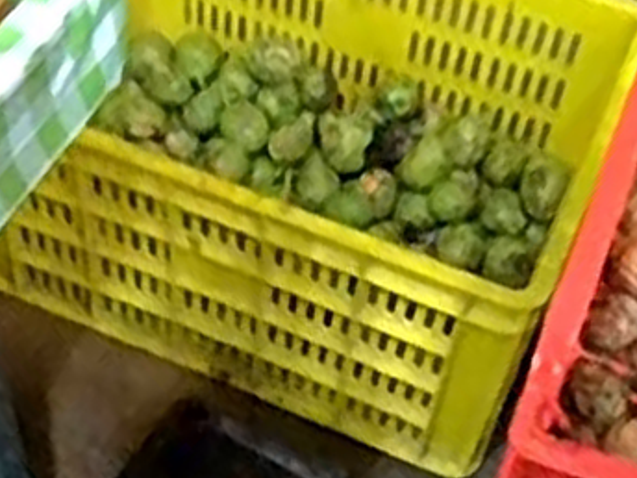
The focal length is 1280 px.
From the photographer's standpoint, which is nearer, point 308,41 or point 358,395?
point 358,395

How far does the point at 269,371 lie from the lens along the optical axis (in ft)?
3.73

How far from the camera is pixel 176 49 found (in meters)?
1.32

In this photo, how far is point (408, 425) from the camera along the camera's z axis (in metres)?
1.10

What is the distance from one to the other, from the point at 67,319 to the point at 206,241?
217 mm

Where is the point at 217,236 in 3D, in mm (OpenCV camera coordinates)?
(-81, -2, 1024)

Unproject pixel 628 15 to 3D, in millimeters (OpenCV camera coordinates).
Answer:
(265, -190, 1114)

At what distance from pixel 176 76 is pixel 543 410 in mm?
821

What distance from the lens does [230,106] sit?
4.145 feet

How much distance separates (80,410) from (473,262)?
389 mm

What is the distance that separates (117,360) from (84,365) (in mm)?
33

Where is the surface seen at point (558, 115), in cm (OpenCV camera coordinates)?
(22.7, -11.6, 122.9)

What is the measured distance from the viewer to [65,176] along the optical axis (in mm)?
1044

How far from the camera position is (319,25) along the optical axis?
4.188 ft

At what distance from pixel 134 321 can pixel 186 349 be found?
0.05 meters

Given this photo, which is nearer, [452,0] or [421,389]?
[421,389]

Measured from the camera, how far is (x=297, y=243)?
97.4 cm

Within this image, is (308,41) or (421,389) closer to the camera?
(421,389)

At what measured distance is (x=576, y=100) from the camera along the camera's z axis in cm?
120.4

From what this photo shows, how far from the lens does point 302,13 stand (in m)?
1.28

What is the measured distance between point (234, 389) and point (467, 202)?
28.4cm
